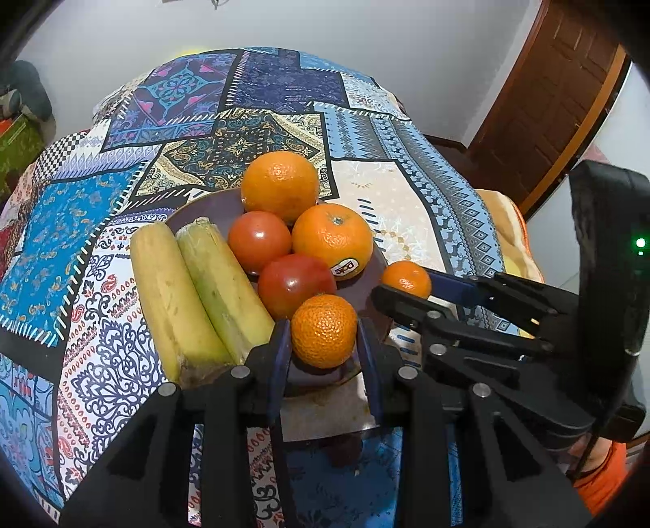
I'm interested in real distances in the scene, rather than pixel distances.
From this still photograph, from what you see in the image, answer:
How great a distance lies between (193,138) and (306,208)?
229mm

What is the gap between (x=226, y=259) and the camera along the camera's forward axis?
14.4cm

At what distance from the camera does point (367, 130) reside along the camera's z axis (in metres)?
0.35

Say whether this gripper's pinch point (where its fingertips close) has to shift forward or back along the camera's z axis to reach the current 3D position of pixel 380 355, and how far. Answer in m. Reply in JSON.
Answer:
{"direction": "back", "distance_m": 0.041}

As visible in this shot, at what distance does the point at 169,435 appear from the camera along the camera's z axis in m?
0.04

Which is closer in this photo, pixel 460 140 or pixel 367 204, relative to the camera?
pixel 367 204

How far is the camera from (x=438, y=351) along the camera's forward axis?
88mm

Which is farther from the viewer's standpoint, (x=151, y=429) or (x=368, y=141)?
(x=368, y=141)

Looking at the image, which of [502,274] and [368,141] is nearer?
[502,274]

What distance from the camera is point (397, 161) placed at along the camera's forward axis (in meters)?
0.32

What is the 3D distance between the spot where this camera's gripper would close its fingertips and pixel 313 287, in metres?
0.03

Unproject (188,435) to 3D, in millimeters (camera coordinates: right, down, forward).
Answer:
(-44, 55, 56)

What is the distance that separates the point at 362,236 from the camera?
0.18m

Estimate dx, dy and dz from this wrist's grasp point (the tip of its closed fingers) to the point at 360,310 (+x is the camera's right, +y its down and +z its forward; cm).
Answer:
(2.7, 0.2, 5.5)

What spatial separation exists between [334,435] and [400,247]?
174 mm

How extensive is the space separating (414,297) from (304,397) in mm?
92

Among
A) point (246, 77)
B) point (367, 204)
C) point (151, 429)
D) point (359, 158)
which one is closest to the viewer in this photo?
point (151, 429)

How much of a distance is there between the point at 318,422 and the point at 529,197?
52.07 inches

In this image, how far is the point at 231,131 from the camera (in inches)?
11.59

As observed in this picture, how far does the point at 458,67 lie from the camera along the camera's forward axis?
1.16 metres

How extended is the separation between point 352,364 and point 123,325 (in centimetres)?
16.5

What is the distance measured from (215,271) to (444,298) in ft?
0.49

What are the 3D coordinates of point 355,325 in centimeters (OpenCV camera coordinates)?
(1.5, 3.1, 12.0)

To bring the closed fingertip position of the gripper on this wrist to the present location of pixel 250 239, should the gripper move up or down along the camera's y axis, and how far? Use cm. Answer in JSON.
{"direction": "up", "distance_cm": 5.0}

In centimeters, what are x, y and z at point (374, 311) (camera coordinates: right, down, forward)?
(3.7, 3.7, 18.3)

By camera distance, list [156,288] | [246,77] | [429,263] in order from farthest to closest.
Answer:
[246,77]
[429,263]
[156,288]

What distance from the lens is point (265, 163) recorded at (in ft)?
0.59
